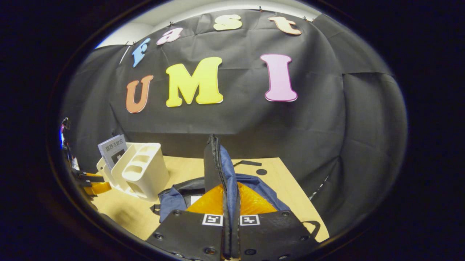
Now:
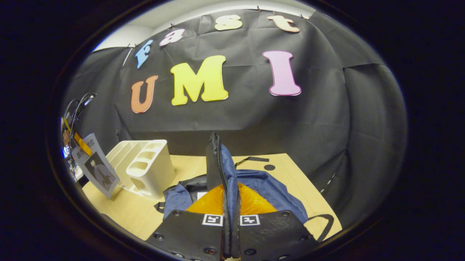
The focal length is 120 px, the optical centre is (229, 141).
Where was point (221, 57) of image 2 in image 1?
[217, 59]
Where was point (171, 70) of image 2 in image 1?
[166, 71]
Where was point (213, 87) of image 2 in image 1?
[208, 90]
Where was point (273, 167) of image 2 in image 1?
[265, 172]
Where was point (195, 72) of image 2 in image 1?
[190, 74]
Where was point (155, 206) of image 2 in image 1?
[151, 208]
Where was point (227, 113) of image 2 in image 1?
[222, 116]
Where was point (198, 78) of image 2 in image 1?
[193, 80]
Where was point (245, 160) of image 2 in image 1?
[237, 164]
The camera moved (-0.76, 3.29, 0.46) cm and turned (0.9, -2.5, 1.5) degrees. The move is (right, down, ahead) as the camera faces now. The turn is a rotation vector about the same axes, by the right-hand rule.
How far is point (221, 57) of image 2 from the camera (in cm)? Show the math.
In image 1: (217, 59)
Lens distortion: too large to triangulate
Depth by eye ≈ 51.2 cm
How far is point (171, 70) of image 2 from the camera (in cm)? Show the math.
In image 1: (166, 71)
Lens distortion: too large to triangulate
Depth by eye ≈ 58.2 cm
